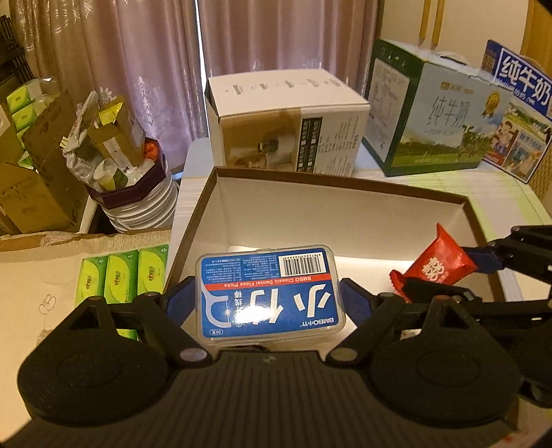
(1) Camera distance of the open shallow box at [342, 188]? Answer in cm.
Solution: 21.3 centimeters.
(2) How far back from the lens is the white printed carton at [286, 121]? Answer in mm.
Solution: 264 millimeters.
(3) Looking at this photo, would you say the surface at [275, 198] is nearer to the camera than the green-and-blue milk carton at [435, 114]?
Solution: Yes.
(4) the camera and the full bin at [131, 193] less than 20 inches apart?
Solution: No.
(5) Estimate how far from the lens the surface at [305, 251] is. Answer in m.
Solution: 0.136 meters.
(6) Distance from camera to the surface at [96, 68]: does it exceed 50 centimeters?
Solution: Yes.
